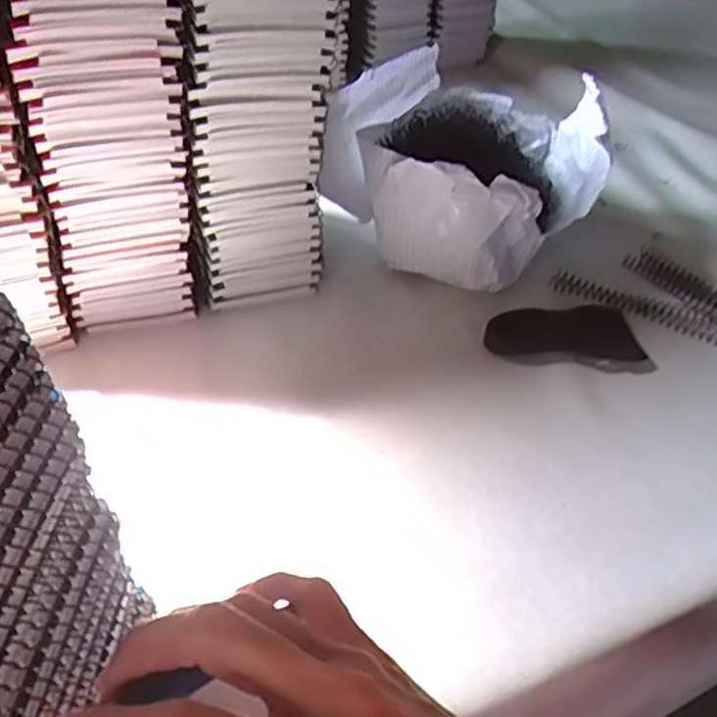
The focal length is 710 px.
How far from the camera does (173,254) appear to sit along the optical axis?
1.689ft

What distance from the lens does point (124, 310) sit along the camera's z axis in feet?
1.75

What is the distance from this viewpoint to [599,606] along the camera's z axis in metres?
0.40

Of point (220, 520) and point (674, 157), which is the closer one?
point (220, 520)

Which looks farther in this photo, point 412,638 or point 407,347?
point 407,347

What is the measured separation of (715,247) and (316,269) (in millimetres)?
388

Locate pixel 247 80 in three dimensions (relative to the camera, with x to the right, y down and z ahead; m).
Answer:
(-0.070, -0.176, 0.446)

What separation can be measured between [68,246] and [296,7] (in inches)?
8.52

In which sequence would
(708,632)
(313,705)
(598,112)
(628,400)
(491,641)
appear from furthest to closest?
(598,112) > (628,400) > (708,632) > (491,641) > (313,705)

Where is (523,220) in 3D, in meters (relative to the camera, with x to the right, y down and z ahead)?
(0.129, -0.107, 0.549)

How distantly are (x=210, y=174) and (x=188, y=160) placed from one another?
0.02m

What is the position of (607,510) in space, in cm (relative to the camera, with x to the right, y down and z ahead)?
(15.8, 9.7, 44.7)

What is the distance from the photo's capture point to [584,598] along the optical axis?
40.1cm

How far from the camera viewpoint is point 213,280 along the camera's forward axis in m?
0.54

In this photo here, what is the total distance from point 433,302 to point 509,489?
191 millimetres

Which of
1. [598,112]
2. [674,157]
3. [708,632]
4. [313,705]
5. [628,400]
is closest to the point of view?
[313,705]

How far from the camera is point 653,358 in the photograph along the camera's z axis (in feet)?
1.82

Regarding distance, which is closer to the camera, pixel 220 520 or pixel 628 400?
pixel 220 520

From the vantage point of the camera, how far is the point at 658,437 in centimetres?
49.3

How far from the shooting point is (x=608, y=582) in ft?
1.34

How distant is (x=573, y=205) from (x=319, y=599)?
17.98 inches

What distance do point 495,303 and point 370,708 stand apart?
0.44 meters

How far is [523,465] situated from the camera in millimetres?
472
